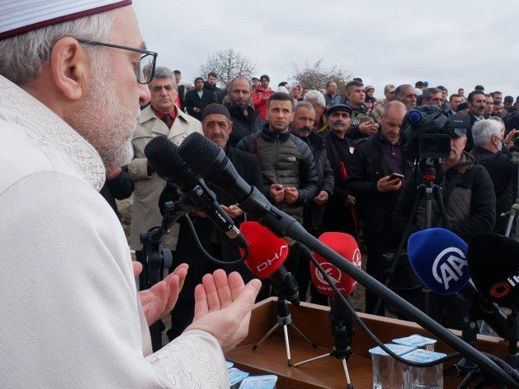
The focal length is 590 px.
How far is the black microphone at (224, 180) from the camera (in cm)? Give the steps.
Edges: (182, 142), (260, 215)
Physical span across the view: about 28.8 cm
Span in pixels = sqrt((260 - 182)^2 + (215 - 142)^2) = 107 px
Distance = focal length * physical span / span in pixels = 590 * 28.8 / 107 = 158.8 cm
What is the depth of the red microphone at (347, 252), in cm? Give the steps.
Edges: (332, 231), (332, 296)
Physical span across the view: about 27.3 cm
Span in pixels = 296 - 231 = 65 px
Distance = focal length * physical span / span in pixels = 590 * 27.3 / 65 = 247.8 cm
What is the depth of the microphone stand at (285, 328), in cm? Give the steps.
Edges: (281, 296), (254, 350)
Physical span across the view: about 24.1 cm
Span in pixels = sqrt((281 - 254)^2 + (350 - 296)^2) = 60 px
Distance = focal length * physical span / span in pixels = 590 * 24.1 / 60 = 237.0 cm
